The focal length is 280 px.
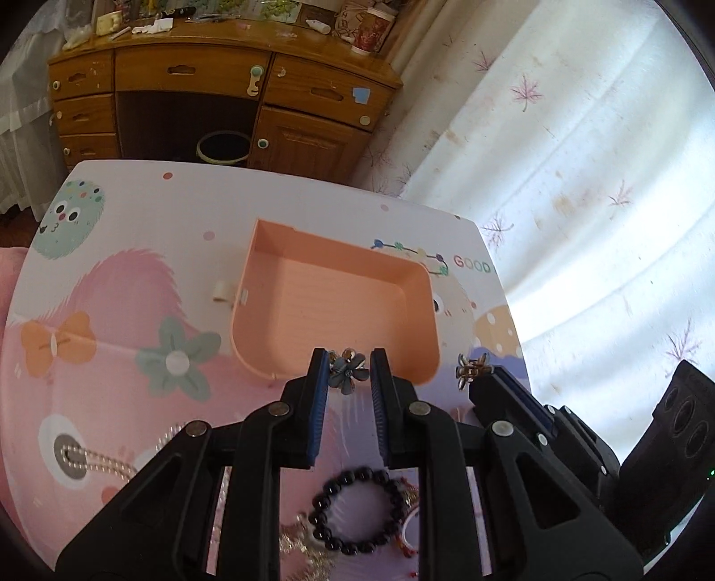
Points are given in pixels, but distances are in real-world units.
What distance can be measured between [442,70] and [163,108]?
0.781 metres

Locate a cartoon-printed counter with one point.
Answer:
(112, 277)

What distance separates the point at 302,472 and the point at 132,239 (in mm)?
273

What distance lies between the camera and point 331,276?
0.286m

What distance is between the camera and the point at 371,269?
0.290m

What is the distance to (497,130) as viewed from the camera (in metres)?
0.374

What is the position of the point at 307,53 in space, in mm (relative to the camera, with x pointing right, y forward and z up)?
(-108, 500, 560)

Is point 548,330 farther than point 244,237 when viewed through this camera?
Yes

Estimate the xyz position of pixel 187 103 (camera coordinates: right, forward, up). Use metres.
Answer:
(-0.475, 0.567, 0.513)

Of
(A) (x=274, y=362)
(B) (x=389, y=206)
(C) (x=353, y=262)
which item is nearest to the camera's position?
(A) (x=274, y=362)

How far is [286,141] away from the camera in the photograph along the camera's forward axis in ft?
2.404

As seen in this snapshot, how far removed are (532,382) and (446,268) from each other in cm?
22.3

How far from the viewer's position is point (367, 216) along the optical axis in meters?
0.357

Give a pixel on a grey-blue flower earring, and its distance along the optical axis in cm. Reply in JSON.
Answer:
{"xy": [346, 372], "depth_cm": 12.8}

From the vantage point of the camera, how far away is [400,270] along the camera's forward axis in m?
0.289

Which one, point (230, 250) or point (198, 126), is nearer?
point (230, 250)

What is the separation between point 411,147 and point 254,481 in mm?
614

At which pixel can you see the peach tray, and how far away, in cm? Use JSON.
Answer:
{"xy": [340, 309], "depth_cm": 27.1}

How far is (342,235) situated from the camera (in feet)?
1.060

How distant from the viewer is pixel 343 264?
28.3 centimetres
